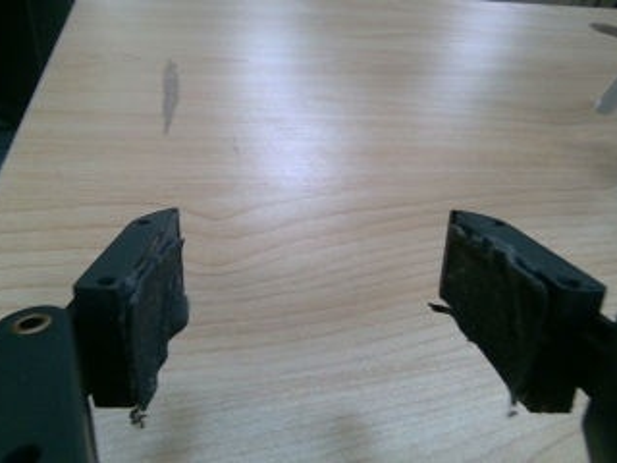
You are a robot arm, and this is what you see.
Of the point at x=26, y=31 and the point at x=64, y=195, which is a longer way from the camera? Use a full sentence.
In this photo, of the point at x=26, y=31 and the point at x=64, y=195, the more distant one is the point at x=26, y=31.
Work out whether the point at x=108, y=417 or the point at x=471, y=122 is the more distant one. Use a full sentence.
Comparing how far the point at x=108, y=417 and the point at x=471, y=122 are from the camera, the farther is the point at x=471, y=122.
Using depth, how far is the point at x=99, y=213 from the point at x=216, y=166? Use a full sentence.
The distance separating the point at x=99, y=213 and the point at x=216, y=166 is roughly 2.3 inches.
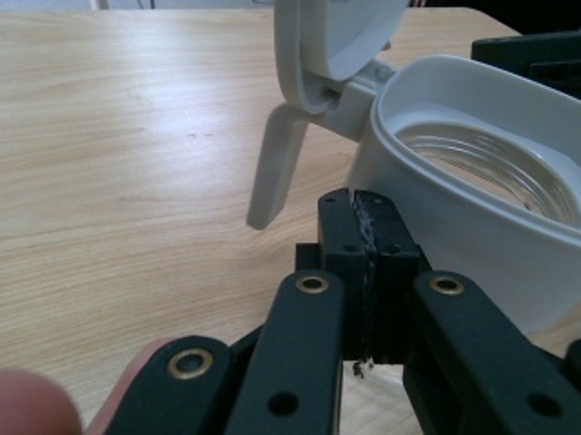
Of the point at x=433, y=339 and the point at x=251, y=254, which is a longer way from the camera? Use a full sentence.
In this photo, of the point at x=433, y=339 and the point at x=251, y=254, the more distant one is the point at x=251, y=254.
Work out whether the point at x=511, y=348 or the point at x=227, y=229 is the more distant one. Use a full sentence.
Comparing how far the point at x=511, y=348 and the point at x=227, y=229 are from the camera, the farther is the point at x=227, y=229.
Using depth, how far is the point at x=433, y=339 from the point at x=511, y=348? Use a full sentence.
The distance separating the point at x=433, y=339 and the point at x=511, y=348 is roughly 0.5 inches.
